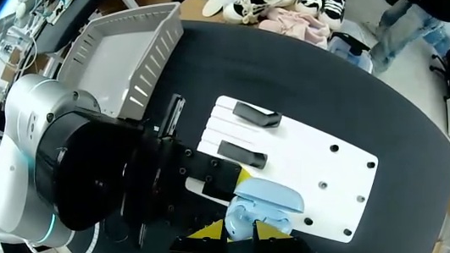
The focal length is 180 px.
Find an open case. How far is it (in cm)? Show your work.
Position in the image: (259, 205)
Opposite edges: (226, 211), (303, 200)
Span in the image = sqrt((303 - 226)^2 + (211 - 200)^2) = 78 px
Physical span: about 4.9 cm
Depth = focal length * physical span / span in the image = 180 * 4.9 / 78 = 11.3 cm
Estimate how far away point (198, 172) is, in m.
0.126
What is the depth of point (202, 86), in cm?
29.1
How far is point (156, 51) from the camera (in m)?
0.252
